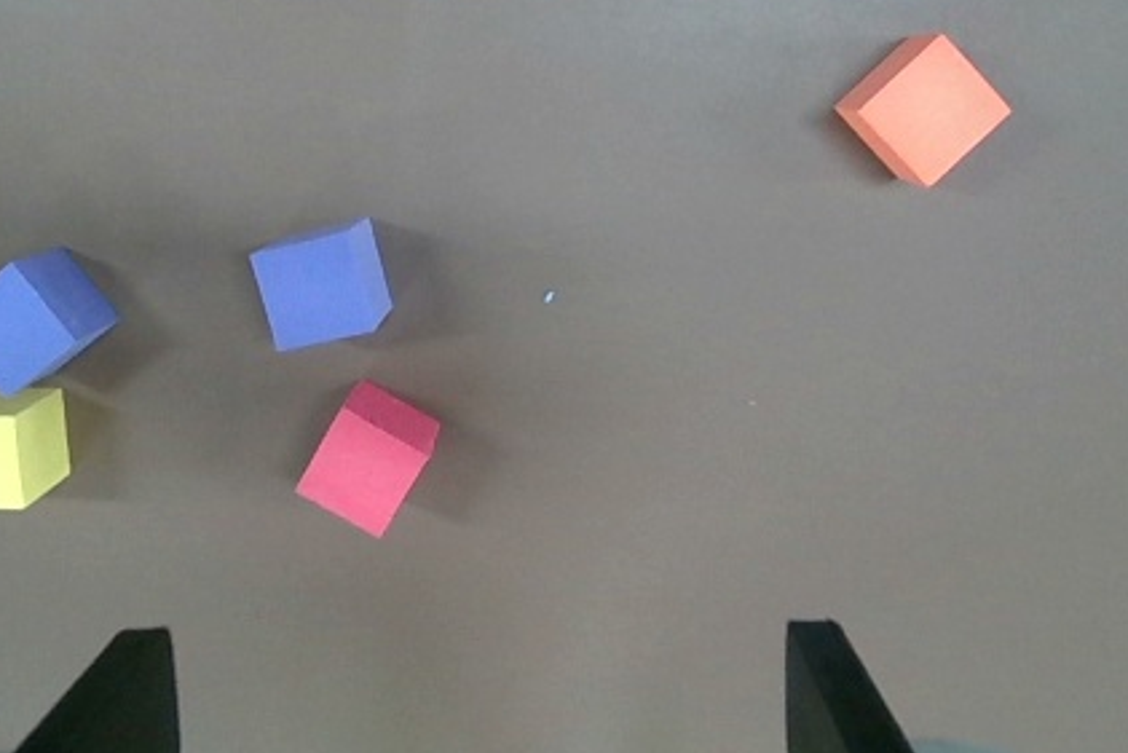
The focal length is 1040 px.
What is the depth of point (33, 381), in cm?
67.6
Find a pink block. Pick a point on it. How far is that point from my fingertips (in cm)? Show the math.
Where the fingertips would meet: pixel (482, 641), depth ≈ 16.4 cm
Pink block: pixel (379, 440), depth ≈ 61.1 cm
Forward = object depth - fingertip depth = 61.1 - 16.4 = 44.7 cm
Right of the fingertips ≈ -9.0 cm
Down from the fingertips ≈ 4.4 cm
Distance = √(forward² + right² + down²) = √(44.7² + (-9.0)² + 4.4²) = 45.8 cm
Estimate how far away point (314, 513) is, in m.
0.687
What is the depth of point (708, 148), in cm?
63.3
